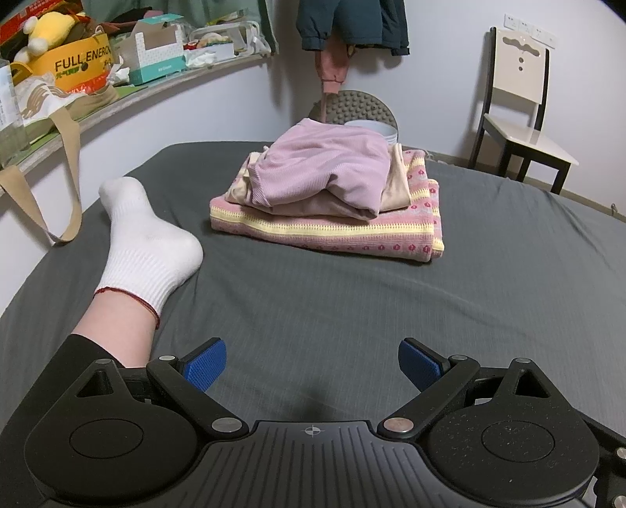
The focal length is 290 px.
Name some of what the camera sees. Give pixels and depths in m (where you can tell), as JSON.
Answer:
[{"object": "grey bed", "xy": [352, 312], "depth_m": 0.248}, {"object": "cluttered shelf", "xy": [137, 93], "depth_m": 0.444}, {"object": "plush toy", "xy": [47, 31]}, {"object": "chair", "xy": [520, 105], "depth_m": 0.947}, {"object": "yellow box", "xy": [74, 70]}, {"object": "white sock", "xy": [148, 242], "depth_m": 0.245}]

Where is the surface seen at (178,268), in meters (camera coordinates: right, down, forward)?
(-0.122, -0.003, 0.256)

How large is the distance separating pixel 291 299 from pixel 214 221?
0.433 ft

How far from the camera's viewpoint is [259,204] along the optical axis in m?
0.283

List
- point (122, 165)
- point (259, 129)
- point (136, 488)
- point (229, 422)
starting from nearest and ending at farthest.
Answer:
1. point (136, 488)
2. point (229, 422)
3. point (122, 165)
4. point (259, 129)

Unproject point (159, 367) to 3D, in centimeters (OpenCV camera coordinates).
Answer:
(-5.1, 3.3, 8.6)

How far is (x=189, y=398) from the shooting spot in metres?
0.071

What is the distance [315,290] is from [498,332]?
18.0cm

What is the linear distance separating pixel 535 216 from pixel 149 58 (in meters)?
0.886

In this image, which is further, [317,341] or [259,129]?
[259,129]

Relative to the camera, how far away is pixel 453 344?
22.2cm

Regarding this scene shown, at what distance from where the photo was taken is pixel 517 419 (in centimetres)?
5.2

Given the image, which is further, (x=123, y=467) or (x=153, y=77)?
(x=153, y=77)

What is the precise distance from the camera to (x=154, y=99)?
511 millimetres

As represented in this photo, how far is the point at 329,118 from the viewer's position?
129.4 centimetres

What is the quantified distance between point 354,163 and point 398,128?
1235 millimetres

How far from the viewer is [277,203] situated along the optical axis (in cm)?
28.1

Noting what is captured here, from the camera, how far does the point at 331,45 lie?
972mm
